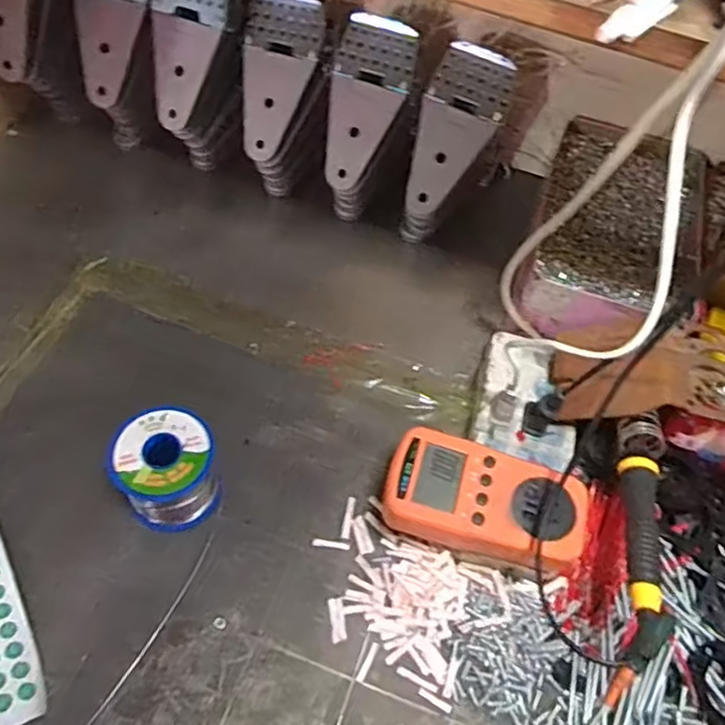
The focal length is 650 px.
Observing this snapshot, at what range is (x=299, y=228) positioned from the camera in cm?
62.3

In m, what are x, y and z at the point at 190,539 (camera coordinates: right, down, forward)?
(-0.119, 0.123, 0.447)

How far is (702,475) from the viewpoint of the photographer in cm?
48.5

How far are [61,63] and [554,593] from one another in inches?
24.36

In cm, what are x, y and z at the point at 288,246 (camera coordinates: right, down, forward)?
(-7.0, -10.9, 60.8)

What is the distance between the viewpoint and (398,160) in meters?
0.602

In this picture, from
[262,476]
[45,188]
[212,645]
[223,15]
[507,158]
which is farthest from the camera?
[507,158]

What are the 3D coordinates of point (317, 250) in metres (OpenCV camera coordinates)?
(-0.042, -0.105, 0.605)

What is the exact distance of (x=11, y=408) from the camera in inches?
19.34

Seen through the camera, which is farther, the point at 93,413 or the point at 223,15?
the point at 223,15

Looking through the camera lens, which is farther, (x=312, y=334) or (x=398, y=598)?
(x=312, y=334)

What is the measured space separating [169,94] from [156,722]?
0.490 metres

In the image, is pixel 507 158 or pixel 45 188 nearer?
pixel 45 188

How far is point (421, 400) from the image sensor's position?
53.1cm

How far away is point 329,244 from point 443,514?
30.0 cm

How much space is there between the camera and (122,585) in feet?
1.399

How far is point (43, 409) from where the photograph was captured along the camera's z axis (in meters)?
0.492

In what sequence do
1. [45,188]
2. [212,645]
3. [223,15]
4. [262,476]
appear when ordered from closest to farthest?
1. [212,645]
2. [262,476]
3. [223,15]
4. [45,188]

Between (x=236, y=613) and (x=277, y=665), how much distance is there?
0.138 ft

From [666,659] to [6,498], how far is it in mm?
459

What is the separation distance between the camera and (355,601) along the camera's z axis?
17.12 inches

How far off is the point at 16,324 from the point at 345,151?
0.313m

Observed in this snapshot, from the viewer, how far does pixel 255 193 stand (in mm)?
634
